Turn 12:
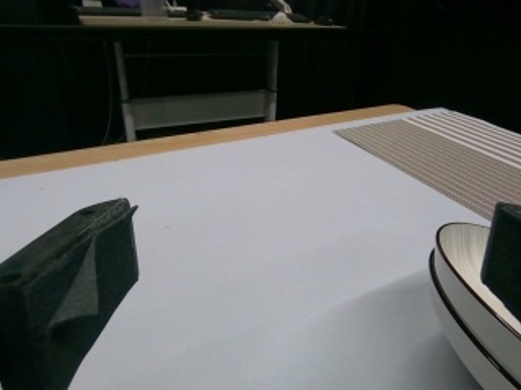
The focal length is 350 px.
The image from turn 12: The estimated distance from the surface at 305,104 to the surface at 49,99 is 125 cm.
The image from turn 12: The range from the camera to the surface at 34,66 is 137 cm.
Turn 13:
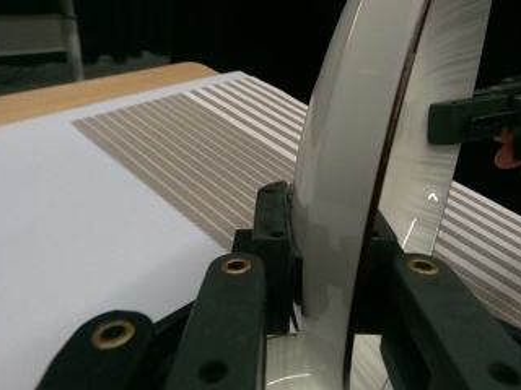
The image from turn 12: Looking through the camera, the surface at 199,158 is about 44 cm away.
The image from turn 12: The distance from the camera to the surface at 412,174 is 42 cm.
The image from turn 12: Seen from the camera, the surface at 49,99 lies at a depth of 143 cm.
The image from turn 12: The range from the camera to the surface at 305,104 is 202 cm.
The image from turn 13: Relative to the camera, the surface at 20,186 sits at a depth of 30 cm.
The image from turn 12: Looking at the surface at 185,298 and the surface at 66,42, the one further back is the surface at 66,42.
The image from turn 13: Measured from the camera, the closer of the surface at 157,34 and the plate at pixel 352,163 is the plate at pixel 352,163.
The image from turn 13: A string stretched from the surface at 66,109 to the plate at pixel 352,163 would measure 43 cm.
